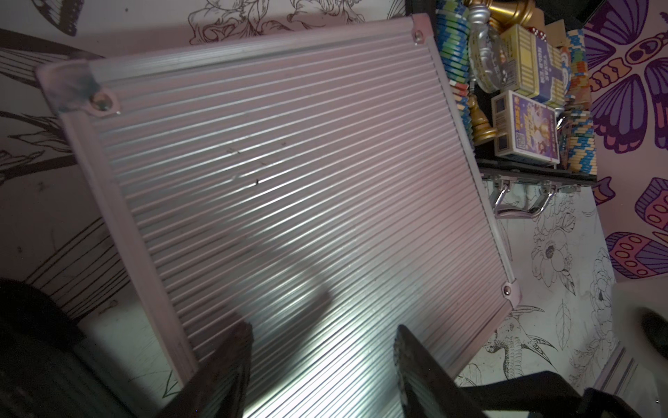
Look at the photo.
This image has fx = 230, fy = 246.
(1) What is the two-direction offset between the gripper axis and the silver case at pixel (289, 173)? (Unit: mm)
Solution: 17 mm left and 50 mm up
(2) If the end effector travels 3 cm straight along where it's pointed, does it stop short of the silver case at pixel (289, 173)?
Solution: yes
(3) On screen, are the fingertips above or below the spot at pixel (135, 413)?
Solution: above
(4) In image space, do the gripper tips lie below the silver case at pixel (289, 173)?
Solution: yes
